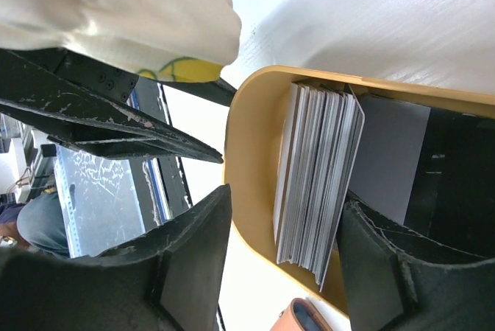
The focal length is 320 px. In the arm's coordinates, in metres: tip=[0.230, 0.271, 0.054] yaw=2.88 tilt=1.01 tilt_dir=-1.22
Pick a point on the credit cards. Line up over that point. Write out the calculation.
Credit cards: at (315, 175)
Where the gripper would land: (283, 190)
Gap right in the picture: about 0.018 m
Gap up in the picture: about 0.009 m
Picture right, in the arm's axes = (cos(yaw), sin(yaw)) = (cos(2.88), sin(2.88)) = (-0.966, 0.259)
Picture up, in the arm's axes = (-sin(yaw), cos(yaw)) = (-0.259, -0.966)
Move = gap right * picture right + gap up * picture up = 0.018 * (-0.966, 0.259) + 0.009 * (-0.259, -0.966) = (-0.020, -0.004) m
New position = tip + move = (0.230, 0.271) + (-0.020, -0.004) = (0.210, 0.267) m
Distance to move = sqrt((-0.020)^2 + (-0.004)^2) = 0.02040 m
Lined up to begin with (within 0.02 m)? 0.02040 >= 0.02, so no
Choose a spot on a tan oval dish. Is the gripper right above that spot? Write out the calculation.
Tan oval dish: at (250, 147)
Where the gripper would land: (283, 190)
Gap right in the picture: about -0.044 m
Gap up in the picture: about 0.016 m
Picture right, in the arm's axes = (cos(yaw), sin(yaw)) = (cos(2.88), sin(2.88)) = (-0.966, 0.259)
Picture up, in the arm's axes = (-sin(yaw), cos(yaw)) = (-0.259, -0.966)
Move = gap right * picture right + gap up * picture up = -0.044 * (-0.966, 0.259) + 0.016 * (-0.259, -0.966) = (0.038, -0.027) m
New position = tip + move = (0.230, 0.271) + (0.038, -0.027) = (0.268, 0.244) m
Distance to move = sqrt(0.038^2 + (-0.027)^2) = 0.047 m
Lined up (within 0.02 m)? 0.047 >= 0.02, so no
